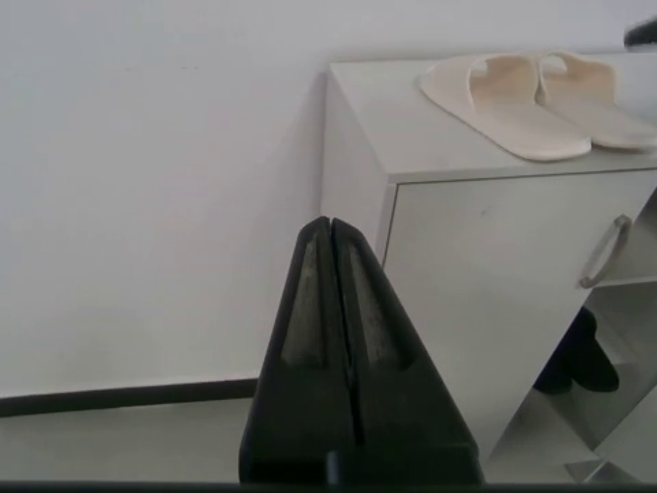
Can you tell how far point x=281, y=28 is from the camera in cm?
Answer: Approximately 37.6 centimetres.
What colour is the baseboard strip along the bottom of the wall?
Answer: The baseboard strip is black.
How far from the camera would you say point x=122, y=322 is in cm?
Answer: Approximately 57.2 centimetres.
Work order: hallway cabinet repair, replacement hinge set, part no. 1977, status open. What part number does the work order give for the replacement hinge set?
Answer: The part number for the replacement hinge set is 1977.
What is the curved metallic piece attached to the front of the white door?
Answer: A door handle
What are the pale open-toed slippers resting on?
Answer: The slippers are resting on top of the white cabinet.
Estimate depth: the spot located at x=581, y=367. (Unit: cm)
Answer: Approximately 54.2 centimetres.
